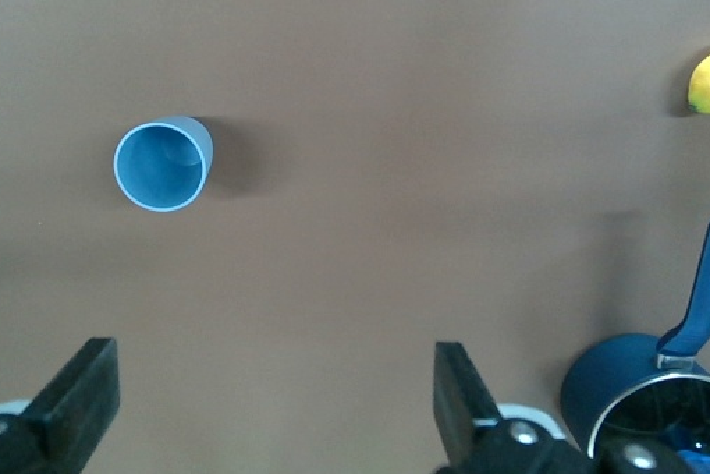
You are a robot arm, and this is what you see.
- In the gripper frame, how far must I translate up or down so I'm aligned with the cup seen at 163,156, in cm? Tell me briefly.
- Nudge it 1.6 cm up.
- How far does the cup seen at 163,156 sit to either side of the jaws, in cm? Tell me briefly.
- Looks like 14.1 cm left.
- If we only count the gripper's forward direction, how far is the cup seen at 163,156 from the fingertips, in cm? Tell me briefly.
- 39.0 cm ahead.
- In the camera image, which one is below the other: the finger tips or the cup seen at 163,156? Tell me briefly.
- In the camera image, the finger tips are below the cup seen at 163,156.
